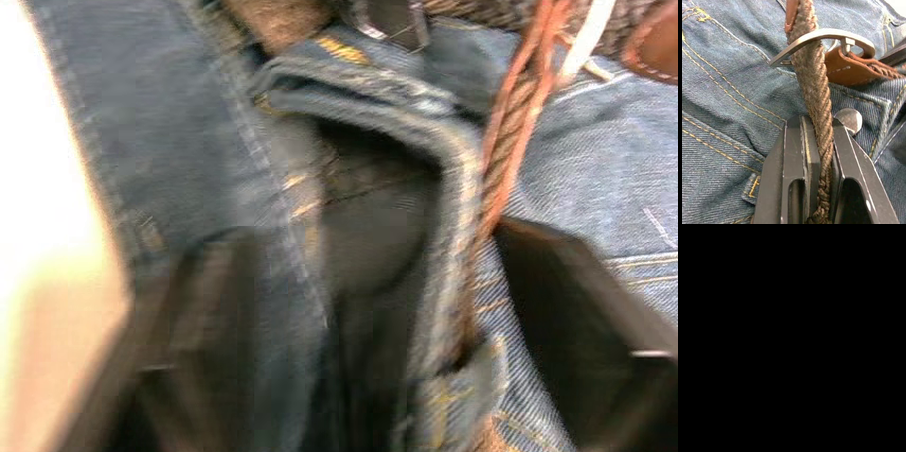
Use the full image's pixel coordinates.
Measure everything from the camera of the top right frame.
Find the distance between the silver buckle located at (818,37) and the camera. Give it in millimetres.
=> approx. 63 mm
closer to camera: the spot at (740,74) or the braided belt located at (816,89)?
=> the braided belt located at (816,89)
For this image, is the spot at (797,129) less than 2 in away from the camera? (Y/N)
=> N
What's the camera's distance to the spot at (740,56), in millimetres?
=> approx. 121 mm
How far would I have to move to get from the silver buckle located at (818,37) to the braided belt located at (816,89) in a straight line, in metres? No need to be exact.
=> approx. 0.02 m
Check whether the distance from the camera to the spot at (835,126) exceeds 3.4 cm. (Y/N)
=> Y
